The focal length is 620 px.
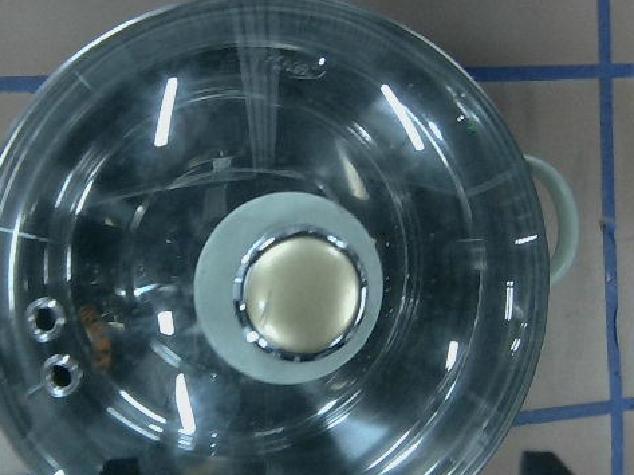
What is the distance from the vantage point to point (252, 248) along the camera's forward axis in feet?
0.667

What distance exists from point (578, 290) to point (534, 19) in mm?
189

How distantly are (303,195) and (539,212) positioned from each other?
117mm

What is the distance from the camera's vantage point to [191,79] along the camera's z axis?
0.271 m

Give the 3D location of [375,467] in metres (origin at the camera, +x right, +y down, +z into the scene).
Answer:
(0.027, 0.106, 0.286)

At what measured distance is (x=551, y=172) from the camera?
306 mm

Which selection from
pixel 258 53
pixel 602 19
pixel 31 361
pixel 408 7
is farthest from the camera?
pixel 602 19

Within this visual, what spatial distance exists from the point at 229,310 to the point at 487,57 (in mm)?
295

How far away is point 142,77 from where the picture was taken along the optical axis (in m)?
0.259

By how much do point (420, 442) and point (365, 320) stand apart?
0.104 metres

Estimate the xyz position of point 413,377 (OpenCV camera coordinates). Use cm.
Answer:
(4.7, 6.9, 30.7)

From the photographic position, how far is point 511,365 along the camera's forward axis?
283 mm

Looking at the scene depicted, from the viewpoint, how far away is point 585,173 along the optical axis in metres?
0.443

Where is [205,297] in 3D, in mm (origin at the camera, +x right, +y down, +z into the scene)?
(-39, 21, 215)

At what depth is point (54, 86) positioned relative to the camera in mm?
239

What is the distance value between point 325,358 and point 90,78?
14.6cm

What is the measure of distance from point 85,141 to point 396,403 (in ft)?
0.621

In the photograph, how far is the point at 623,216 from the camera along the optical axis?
0.452 meters

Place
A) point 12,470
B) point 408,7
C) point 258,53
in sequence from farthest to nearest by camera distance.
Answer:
point 408,7 → point 12,470 → point 258,53

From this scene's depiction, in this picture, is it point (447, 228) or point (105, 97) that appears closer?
point (105, 97)

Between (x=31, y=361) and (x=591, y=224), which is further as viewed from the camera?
(x=591, y=224)

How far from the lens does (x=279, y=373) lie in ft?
0.717

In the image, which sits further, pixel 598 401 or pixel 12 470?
pixel 598 401
